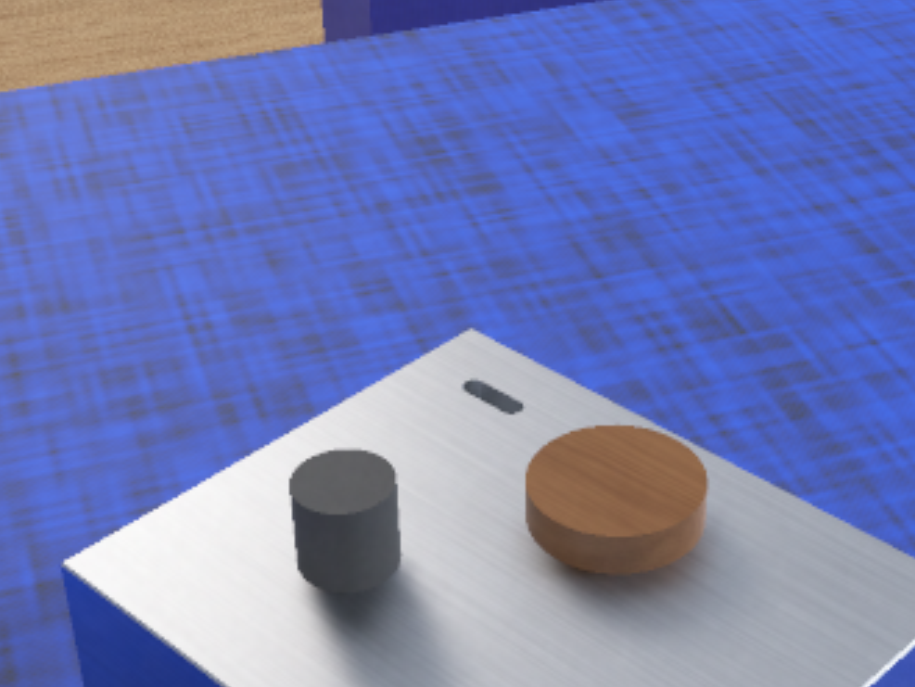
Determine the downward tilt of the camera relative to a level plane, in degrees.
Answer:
34
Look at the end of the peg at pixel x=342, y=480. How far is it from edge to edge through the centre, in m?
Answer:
0.019
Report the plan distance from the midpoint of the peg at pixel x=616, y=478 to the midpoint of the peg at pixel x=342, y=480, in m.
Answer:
0.050
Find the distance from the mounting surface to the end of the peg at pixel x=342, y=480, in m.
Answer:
0.018
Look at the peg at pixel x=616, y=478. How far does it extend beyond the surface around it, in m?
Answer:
0.008
